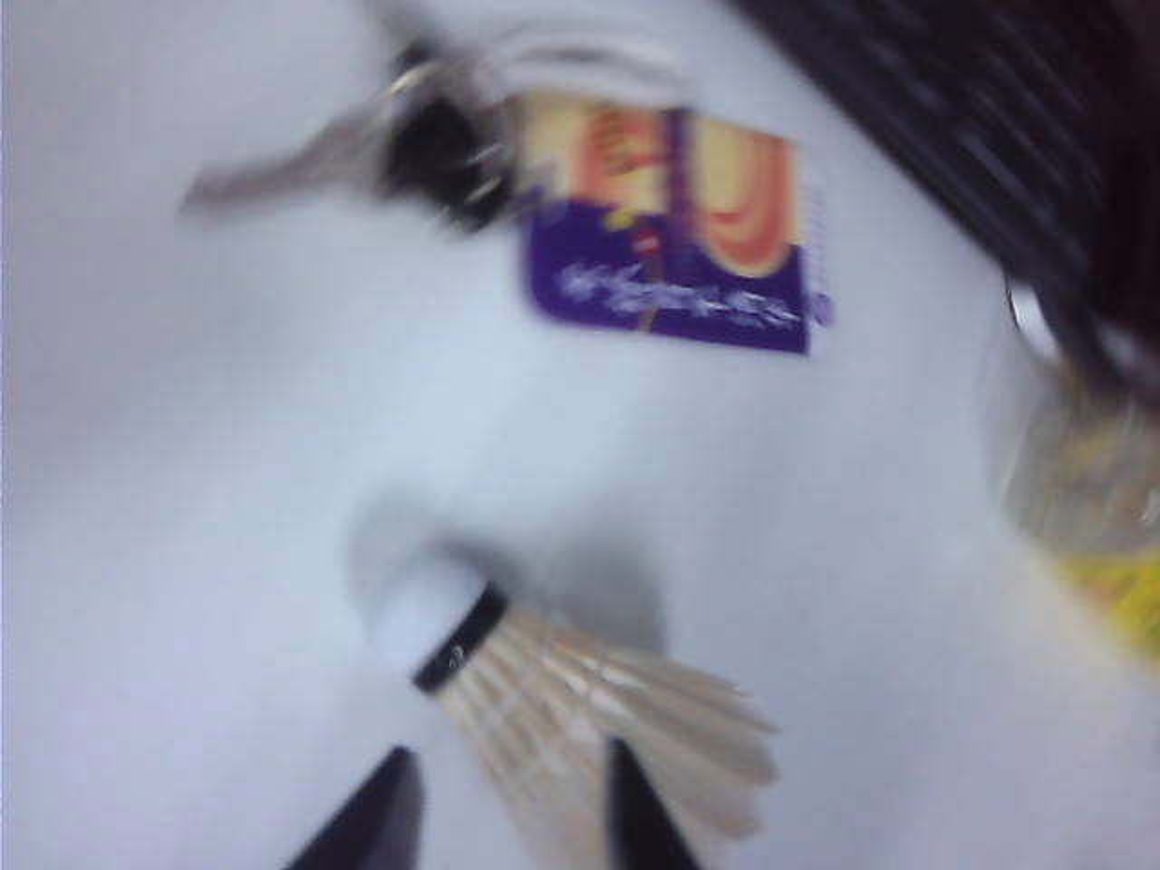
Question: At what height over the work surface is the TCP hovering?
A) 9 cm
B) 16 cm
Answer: A) 9 cm

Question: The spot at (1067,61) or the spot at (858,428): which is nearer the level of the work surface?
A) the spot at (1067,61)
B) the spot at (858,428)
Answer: B) the spot at (858,428)

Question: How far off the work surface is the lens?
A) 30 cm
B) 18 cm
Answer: B) 18 cm

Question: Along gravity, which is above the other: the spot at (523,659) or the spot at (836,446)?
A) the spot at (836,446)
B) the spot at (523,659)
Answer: B) the spot at (523,659)

